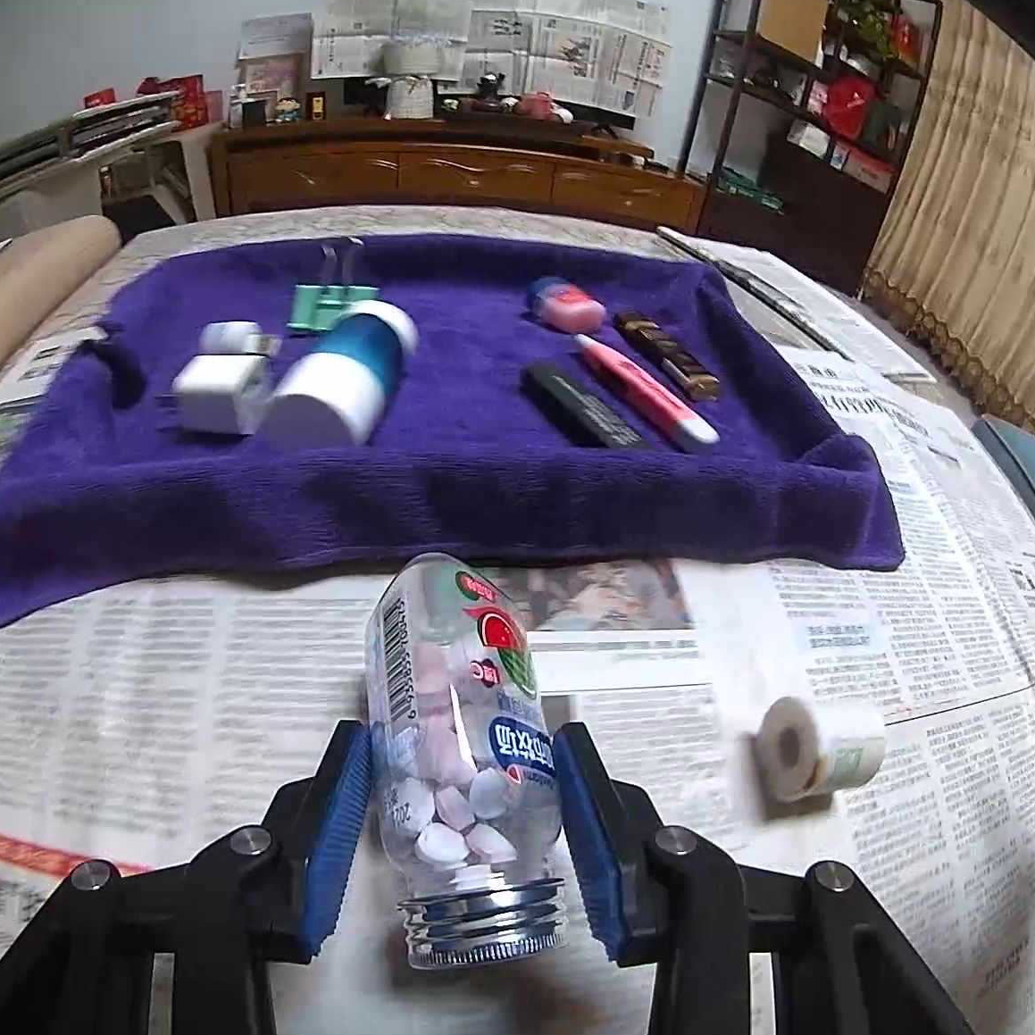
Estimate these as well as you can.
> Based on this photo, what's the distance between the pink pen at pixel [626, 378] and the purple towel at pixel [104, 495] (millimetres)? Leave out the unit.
213
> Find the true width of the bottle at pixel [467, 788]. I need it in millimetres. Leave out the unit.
36
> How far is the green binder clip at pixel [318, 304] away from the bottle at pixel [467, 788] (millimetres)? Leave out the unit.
243
